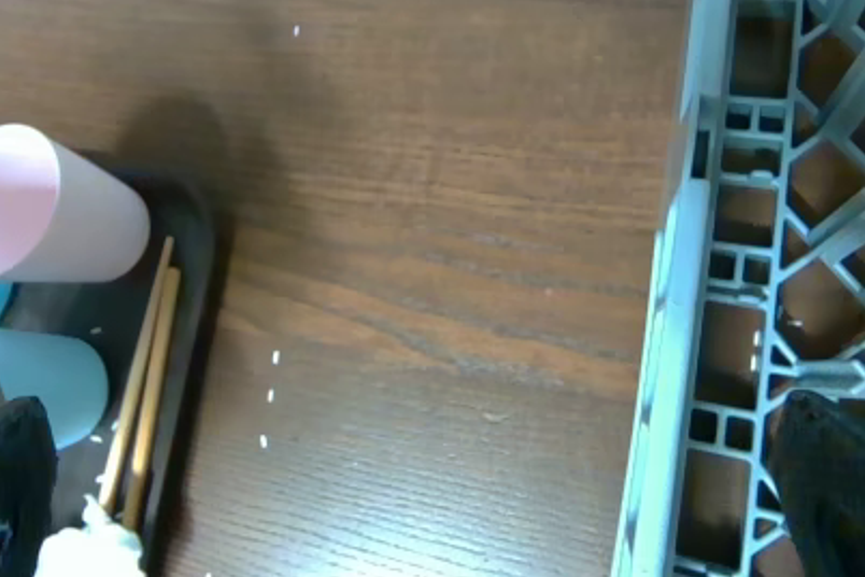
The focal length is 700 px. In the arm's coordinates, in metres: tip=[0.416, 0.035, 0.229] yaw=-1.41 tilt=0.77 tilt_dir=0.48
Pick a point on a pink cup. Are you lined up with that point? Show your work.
Pink cup: at (41, 216)
Spot straight below the gripper: (577, 423)
Gap right in the image ≈ -0.245 m
Gap up in the image ≈ 0.095 m
Image right, in the arm's axes = (cos(yaw), sin(yaw)) = (cos(-1.41), sin(-1.41)) = (0.160, -0.987)
Image up, in the arm's axes = (-sin(yaw), cos(yaw)) = (0.987, 0.160)
Move = gap right * image right + gap up * image up = -0.245 * (0.160, -0.987) + 0.095 * (0.987, 0.160) = (0.055, 0.257) m
Goal = tip + move = (0.416, 0.035) + (0.055, 0.257) = (0.471, 0.292) m
Length of the move = sqrt(0.055^2 + 0.257^2) = 0.263 m
Lined up (within 0.02 m)? 0.263 >= 0.02, so no
